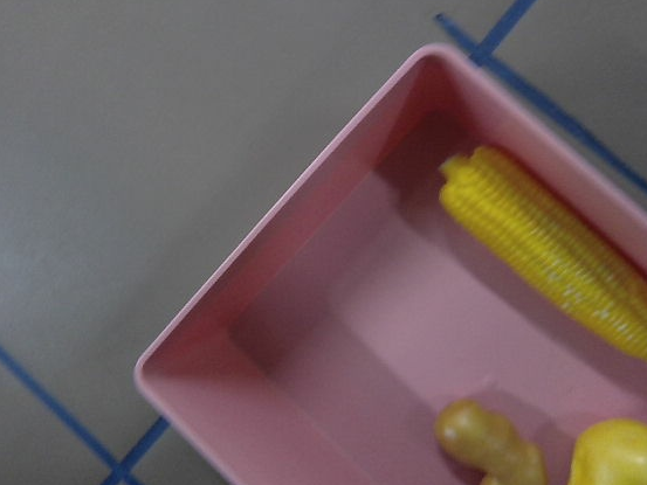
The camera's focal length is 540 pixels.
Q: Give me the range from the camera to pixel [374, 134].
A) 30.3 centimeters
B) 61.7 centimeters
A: A
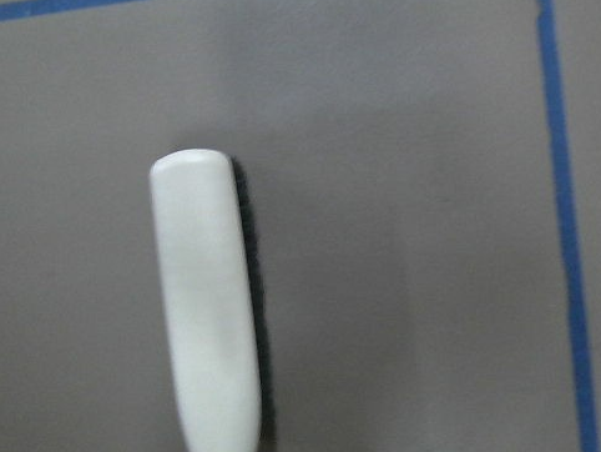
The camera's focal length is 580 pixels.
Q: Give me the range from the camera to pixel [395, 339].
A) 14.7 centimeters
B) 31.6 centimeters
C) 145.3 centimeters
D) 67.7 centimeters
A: B
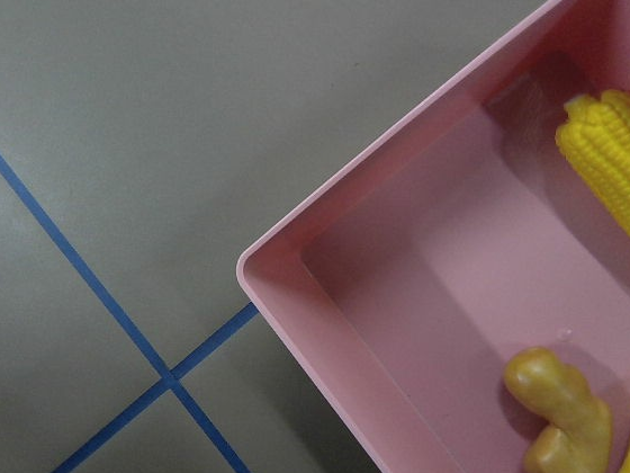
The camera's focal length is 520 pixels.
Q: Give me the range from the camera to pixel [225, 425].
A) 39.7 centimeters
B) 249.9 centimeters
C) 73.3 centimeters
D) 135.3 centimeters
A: A
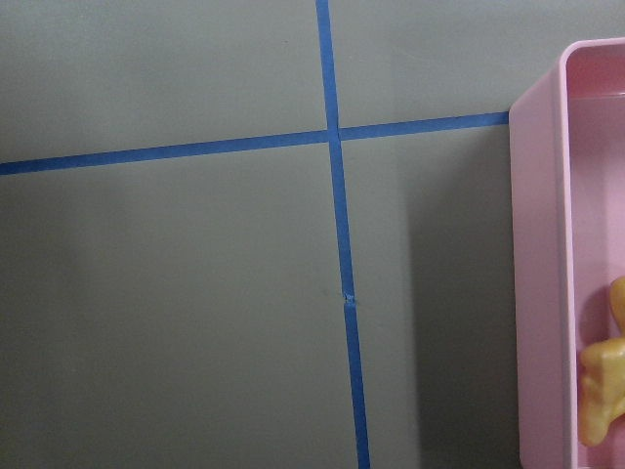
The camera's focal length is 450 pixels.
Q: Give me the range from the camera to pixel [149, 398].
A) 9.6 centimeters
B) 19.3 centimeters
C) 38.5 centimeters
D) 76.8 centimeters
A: C
